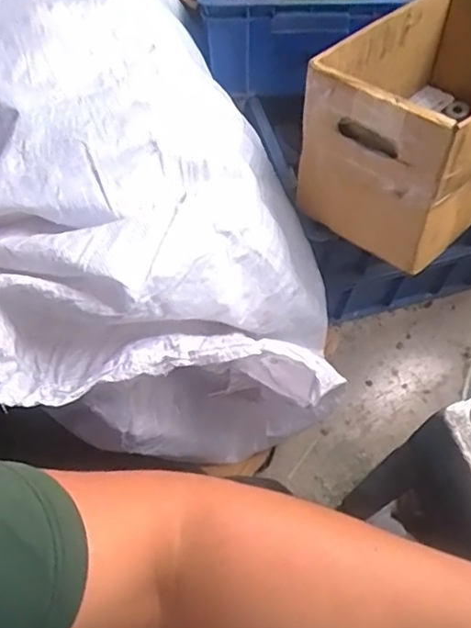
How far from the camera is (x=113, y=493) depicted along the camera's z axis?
32.2cm

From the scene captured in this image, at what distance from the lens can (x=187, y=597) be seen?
0.32 meters

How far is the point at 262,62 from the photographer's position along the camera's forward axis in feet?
2.73

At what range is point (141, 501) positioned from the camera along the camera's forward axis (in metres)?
0.33

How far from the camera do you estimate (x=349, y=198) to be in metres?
0.69

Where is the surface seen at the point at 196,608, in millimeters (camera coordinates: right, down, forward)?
(-21, 160, 320)

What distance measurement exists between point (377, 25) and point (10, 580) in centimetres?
68.7

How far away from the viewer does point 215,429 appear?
0.71m

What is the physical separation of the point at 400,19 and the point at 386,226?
0.26 m

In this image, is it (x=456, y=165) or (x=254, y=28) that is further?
(x=254, y=28)

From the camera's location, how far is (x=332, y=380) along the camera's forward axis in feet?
1.96

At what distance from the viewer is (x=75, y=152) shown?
60.2cm

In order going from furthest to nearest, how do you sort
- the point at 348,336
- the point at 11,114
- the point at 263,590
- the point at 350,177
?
the point at 348,336, the point at 350,177, the point at 11,114, the point at 263,590

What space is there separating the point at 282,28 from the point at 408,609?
2.308 ft

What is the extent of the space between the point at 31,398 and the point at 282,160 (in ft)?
1.75

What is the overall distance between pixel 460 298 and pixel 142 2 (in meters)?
0.71

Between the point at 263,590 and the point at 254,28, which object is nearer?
the point at 263,590

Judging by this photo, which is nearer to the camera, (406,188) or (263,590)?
(263,590)

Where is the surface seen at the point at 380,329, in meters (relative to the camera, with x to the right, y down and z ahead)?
(0.248, 0.026, 1.002)

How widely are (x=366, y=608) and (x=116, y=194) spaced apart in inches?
17.08

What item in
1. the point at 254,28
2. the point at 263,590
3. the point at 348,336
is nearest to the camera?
the point at 263,590

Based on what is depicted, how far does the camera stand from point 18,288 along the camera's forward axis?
526 millimetres

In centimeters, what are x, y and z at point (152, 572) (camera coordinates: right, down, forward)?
(-4.4, 13.7, 31.1)
